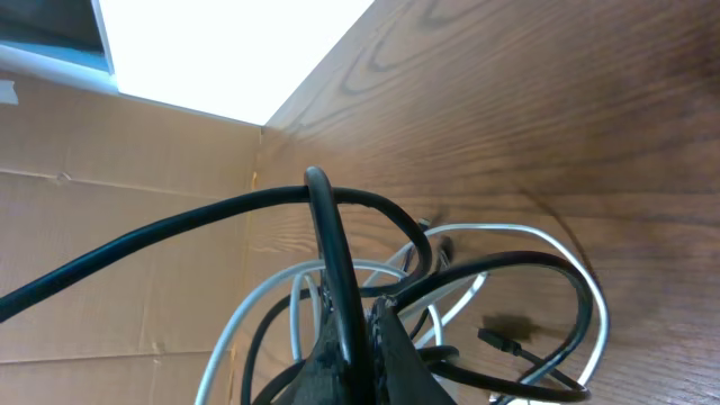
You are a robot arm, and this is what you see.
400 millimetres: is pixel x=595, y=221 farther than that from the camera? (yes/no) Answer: No
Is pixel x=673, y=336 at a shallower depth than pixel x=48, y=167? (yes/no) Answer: Yes
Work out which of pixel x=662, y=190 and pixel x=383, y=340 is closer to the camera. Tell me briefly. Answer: Pixel x=383, y=340 is nearer the lens.
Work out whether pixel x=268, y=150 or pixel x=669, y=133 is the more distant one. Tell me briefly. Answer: Pixel x=268, y=150 is further.
